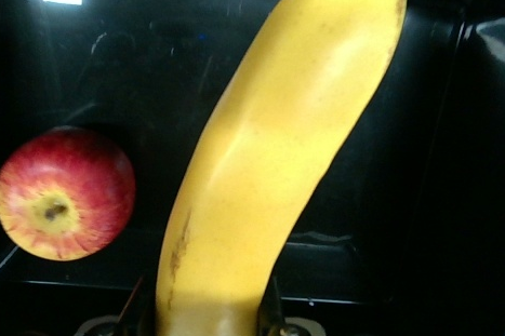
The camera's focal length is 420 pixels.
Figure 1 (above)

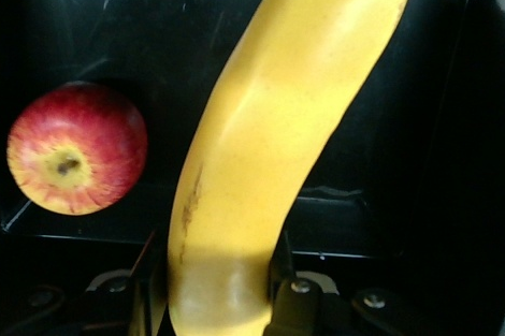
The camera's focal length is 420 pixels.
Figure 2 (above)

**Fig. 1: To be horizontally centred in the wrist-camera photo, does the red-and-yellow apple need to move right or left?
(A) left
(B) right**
B

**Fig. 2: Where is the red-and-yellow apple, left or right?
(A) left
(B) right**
A

